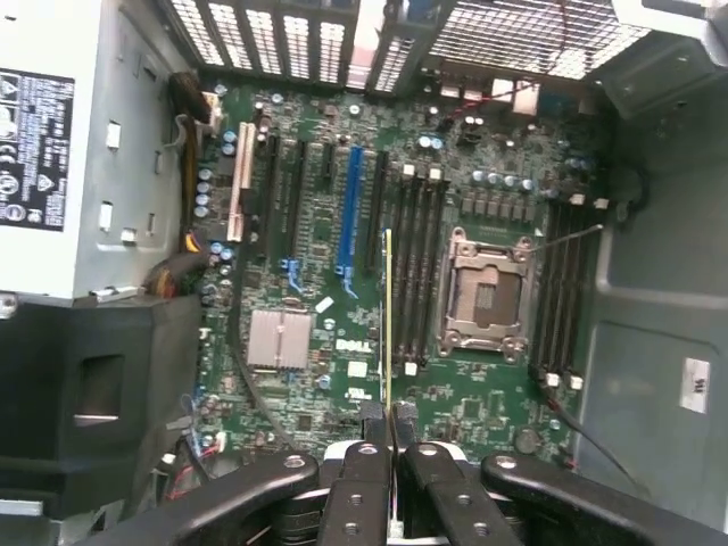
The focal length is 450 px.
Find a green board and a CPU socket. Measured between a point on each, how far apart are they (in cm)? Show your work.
Green board: at (476, 398), depth ≈ 36.2 cm
CPU socket: at (486, 278), depth ≈ 35.4 cm
Offset in the image plane ≈ 9.8 cm
Depth offset = 36.2 − 35.4 = 0.8 cm
Straight-line distance = √(offset in the image plane² + depth offset²) = √(9.8² + 0.8²) = 9.8 cm
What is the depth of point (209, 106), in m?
0.287
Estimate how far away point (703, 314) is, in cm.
26.3
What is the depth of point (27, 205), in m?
0.186
